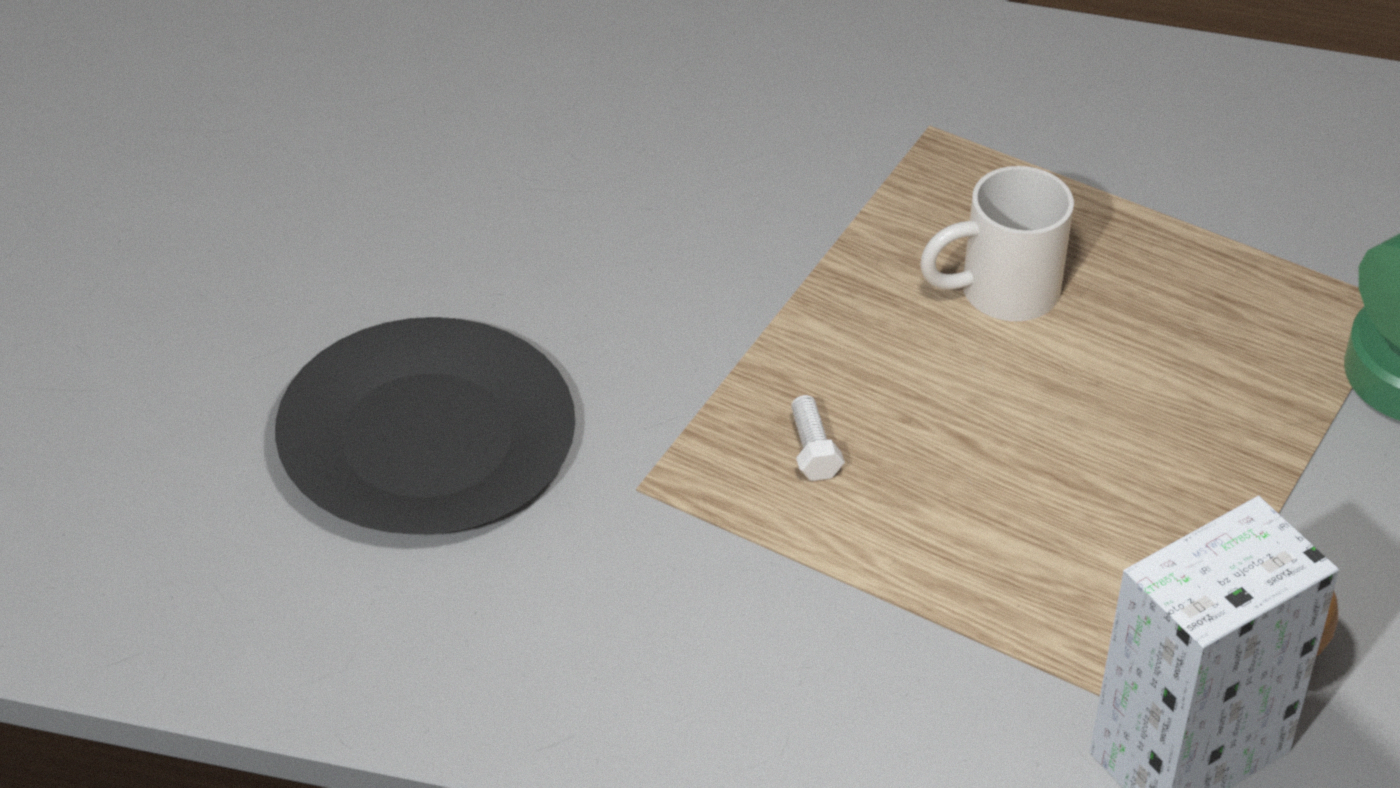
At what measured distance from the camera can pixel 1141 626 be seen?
5.008 feet

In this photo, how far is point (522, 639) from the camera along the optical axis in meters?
1.686

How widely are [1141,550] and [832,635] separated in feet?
0.667

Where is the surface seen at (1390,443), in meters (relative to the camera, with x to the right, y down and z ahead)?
(0.440, 0.032, 1.809)

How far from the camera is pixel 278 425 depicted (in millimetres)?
1783

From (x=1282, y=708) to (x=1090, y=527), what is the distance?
20.5 cm

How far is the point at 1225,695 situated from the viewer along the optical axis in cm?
153.5

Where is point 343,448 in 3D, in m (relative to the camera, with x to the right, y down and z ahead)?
(-0.224, 0.034, 1.786)

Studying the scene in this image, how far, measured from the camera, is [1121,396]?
6.007 feet

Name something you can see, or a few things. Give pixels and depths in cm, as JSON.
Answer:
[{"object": "box", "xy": [1212, 653], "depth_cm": 149.3}, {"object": "mug", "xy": [1009, 244], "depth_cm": 183.0}]

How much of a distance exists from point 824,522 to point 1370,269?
37.9 cm

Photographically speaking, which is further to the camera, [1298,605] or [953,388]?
[953,388]

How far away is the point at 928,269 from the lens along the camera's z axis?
72.86 inches

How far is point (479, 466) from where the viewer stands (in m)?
1.777

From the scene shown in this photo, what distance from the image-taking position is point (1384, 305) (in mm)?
1782

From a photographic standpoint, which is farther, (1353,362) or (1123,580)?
(1353,362)

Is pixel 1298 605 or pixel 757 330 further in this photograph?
pixel 757 330

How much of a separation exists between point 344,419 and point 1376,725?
66.2 centimetres
